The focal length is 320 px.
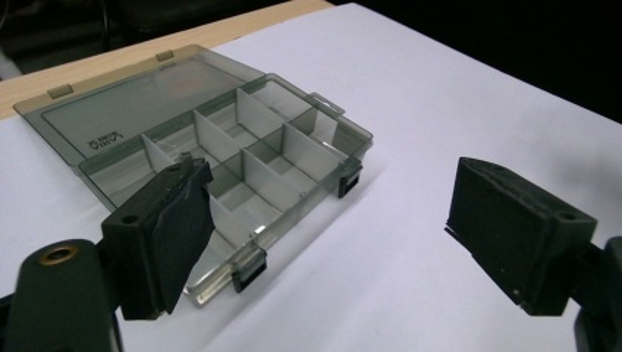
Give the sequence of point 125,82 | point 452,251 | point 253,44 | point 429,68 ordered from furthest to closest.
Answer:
1. point 429,68
2. point 253,44
3. point 125,82
4. point 452,251

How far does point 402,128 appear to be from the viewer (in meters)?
0.368

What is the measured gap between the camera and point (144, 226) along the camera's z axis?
6.8 centimetres

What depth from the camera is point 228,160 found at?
24.3 centimetres

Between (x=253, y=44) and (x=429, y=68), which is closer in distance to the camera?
(x=253, y=44)

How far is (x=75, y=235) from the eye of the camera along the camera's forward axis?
0.227m

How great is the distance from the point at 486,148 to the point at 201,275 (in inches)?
13.01

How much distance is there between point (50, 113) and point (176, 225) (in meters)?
0.290

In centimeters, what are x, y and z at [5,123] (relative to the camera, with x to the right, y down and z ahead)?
(-27.4, -4.7, 28.3)

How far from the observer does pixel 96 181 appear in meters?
0.235

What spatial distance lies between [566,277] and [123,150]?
10.64 inches

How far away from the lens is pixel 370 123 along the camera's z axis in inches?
14.28

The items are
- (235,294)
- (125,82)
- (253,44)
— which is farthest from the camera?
(253,44)

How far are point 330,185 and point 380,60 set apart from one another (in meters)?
0.281

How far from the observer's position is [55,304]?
0.170 ft

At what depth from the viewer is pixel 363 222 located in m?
0.272

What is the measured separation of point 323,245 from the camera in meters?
0.251

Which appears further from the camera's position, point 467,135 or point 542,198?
point 467,135

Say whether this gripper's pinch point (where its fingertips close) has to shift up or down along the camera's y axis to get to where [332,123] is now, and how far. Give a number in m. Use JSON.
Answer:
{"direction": "up", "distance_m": 0.053}

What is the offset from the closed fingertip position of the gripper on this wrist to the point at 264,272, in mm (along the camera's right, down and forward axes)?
(-44, 67, 119)

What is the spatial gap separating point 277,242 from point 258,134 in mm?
116

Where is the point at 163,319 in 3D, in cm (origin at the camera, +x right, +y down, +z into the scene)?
(-9.3, 9.0, 20.0)

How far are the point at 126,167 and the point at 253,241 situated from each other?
137 mm

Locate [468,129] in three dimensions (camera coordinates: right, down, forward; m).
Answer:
(0.192, -0.057, 0.386)

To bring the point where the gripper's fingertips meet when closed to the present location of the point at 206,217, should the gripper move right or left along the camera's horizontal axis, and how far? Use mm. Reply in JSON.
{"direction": "left", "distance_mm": 43}

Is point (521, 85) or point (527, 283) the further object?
point (521, 85)

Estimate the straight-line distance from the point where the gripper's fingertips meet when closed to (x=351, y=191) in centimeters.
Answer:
18.4
